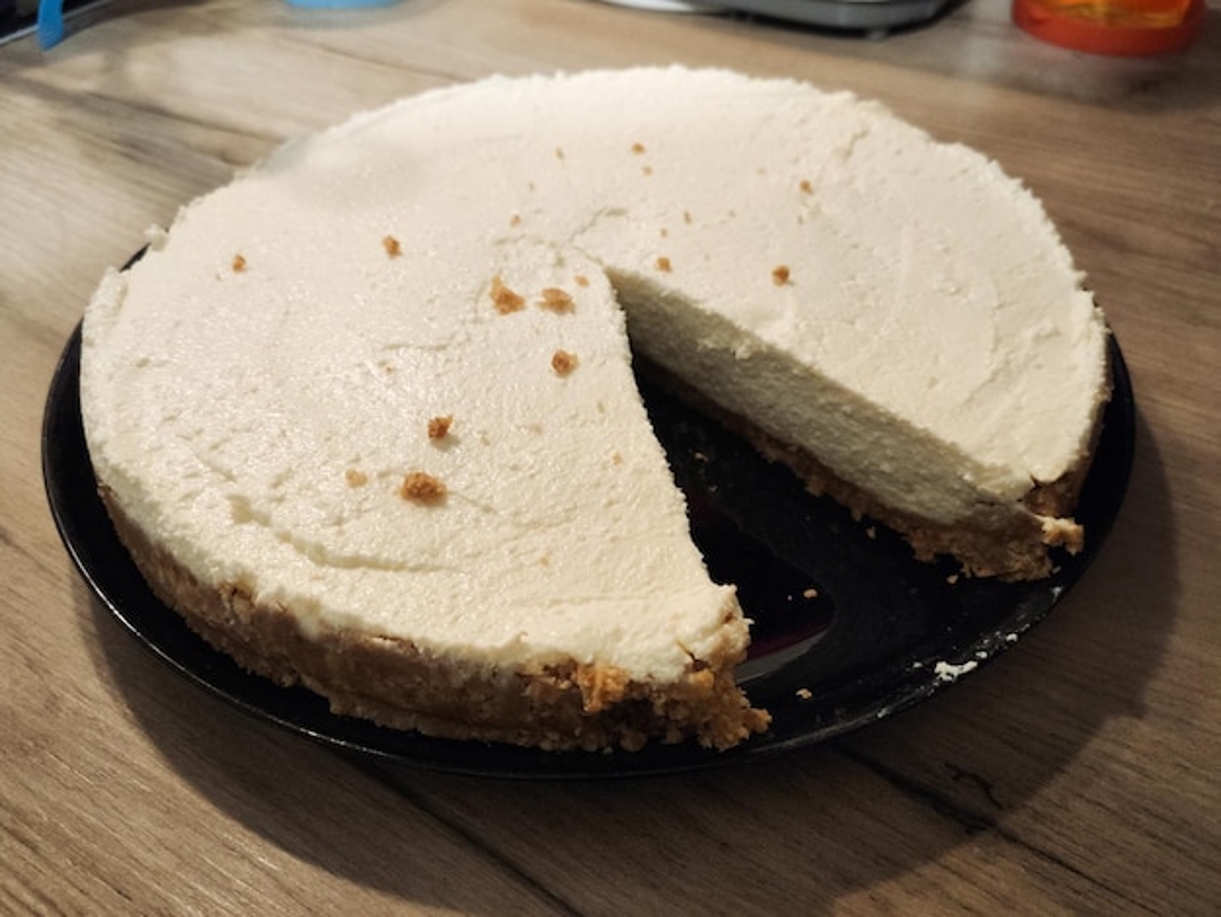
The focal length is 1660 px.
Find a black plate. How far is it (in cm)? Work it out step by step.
Location: (746, 531)
Edge pixels: (98, 594), (1089, 562)
Size in the image = sqrt((1089 - 98)**2 + (594 - 562)**2) = 992 px
True size ~ 24.5 cm
Depth = focal length * true size / size in the image = 1660 * 24.5 / 992 = 41.0 cm
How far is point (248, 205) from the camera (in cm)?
49.7
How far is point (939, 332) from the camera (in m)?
0.451
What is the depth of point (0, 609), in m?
0.434
